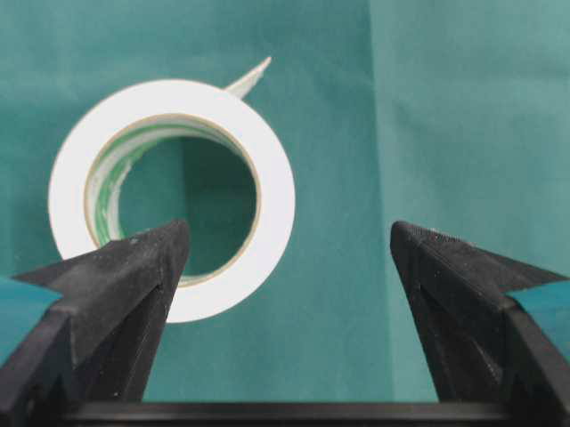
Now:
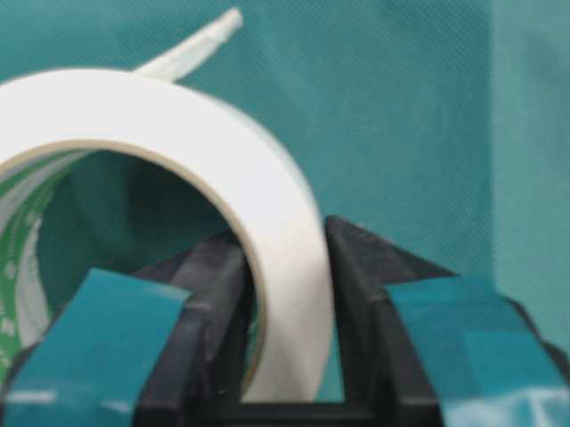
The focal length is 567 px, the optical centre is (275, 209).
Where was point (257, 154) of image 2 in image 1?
[257, 152]
